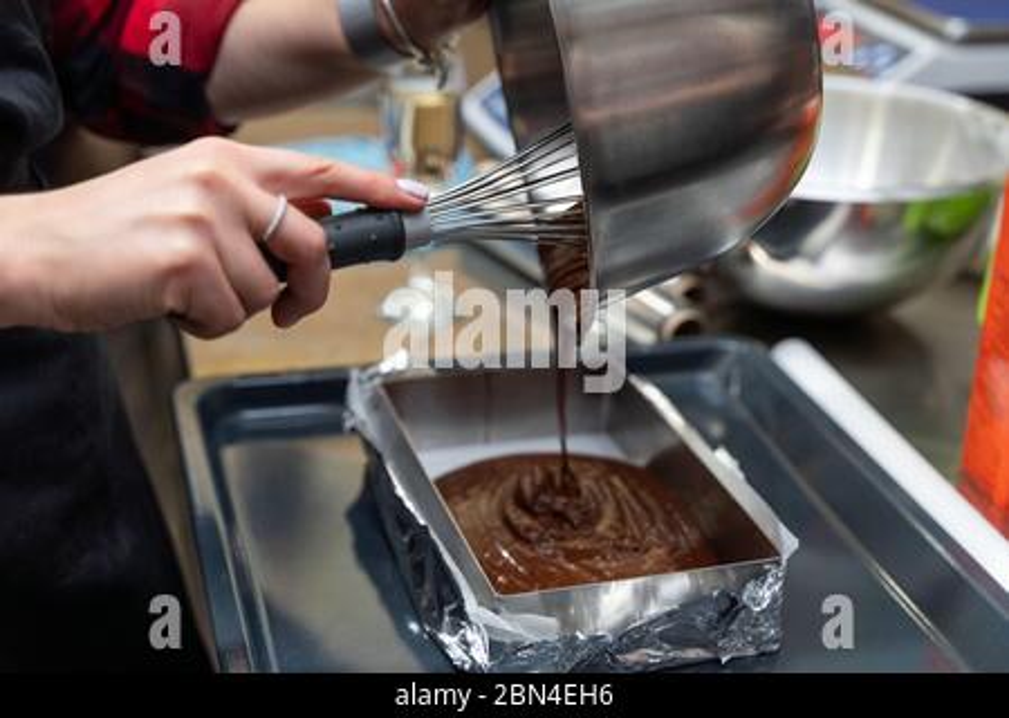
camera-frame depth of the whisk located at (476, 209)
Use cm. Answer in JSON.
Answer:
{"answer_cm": 94.9}
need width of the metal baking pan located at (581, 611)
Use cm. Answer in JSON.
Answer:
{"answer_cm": 16.0}
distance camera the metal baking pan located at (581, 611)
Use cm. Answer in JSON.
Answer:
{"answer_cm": 96.4}
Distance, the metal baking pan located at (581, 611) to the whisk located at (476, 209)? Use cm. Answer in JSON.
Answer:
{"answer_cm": 19.6}
